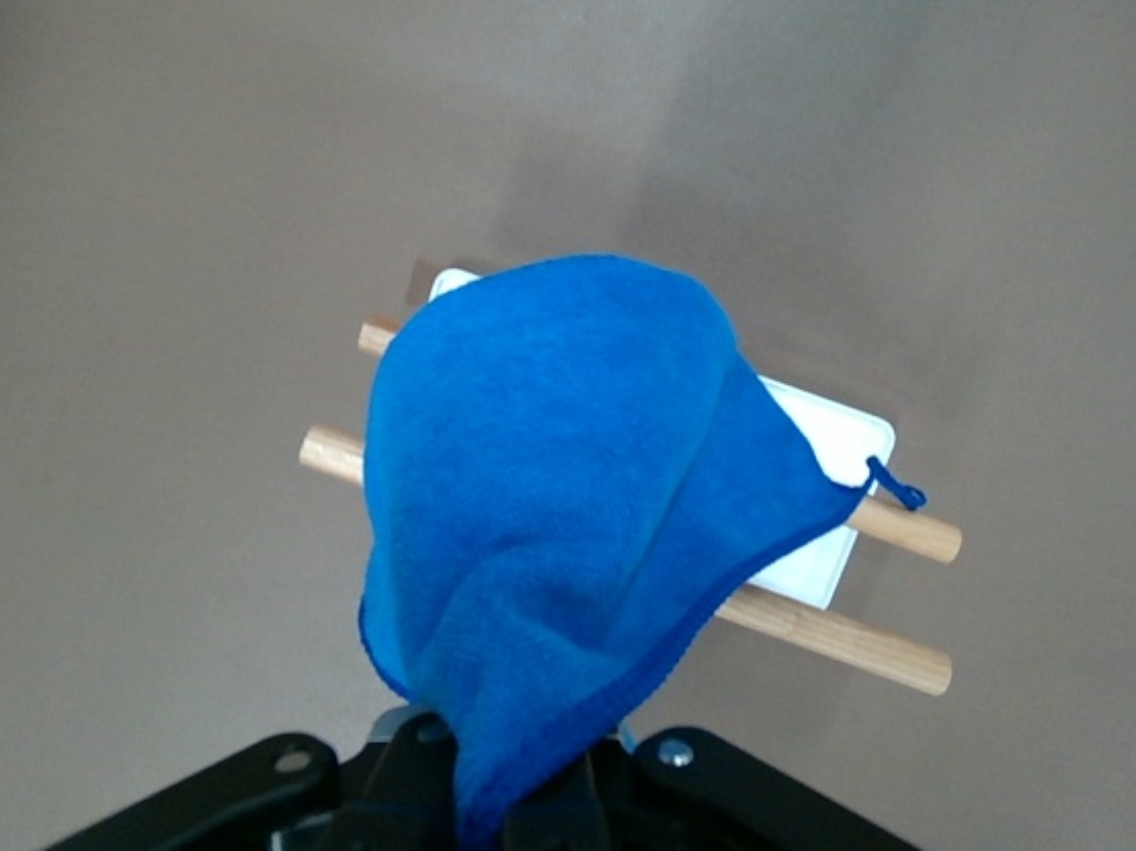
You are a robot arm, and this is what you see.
The towel measures 11.6cm across.
The z-distance from the camera to the towel is 16.3cm.
